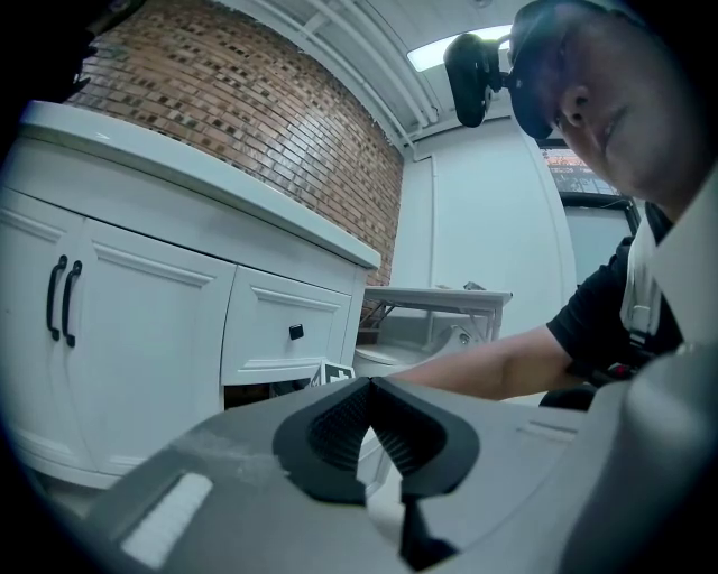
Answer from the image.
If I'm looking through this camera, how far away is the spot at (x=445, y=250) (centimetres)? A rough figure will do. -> approximately 126 cm
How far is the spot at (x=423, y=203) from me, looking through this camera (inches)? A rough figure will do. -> approximately 58 in
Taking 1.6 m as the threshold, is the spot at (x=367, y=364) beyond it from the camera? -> no
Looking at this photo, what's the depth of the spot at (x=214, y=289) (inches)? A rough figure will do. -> approximately 9 in
